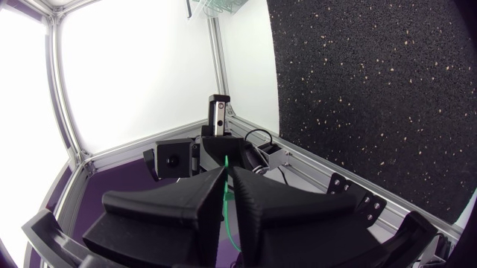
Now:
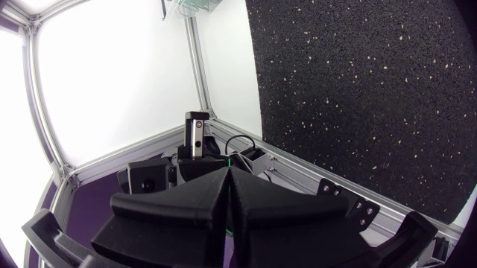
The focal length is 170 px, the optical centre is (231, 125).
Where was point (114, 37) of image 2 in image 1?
[139, 32]
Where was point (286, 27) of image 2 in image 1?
[305, 31]
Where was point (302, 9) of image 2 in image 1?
[319, 15]
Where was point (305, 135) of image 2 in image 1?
[319, 131]
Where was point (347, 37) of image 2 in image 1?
[359, 42]
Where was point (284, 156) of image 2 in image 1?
[299, 151]
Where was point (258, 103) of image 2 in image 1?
[276, 100]
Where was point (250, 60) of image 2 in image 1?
[271, 60]
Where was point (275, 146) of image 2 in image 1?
[291, 142]
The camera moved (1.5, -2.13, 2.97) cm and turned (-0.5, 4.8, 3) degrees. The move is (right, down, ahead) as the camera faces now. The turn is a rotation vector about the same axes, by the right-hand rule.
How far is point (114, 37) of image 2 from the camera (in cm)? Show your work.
Match in image 1: (139, 32)
Lens distortion: too large to triangulate
Depth by eye: about 49.0 cm
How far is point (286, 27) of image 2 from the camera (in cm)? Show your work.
Match in image 1: (305, 31)
Lens distortion: too large to triangulate
Depth by eye: about 29.6 cm
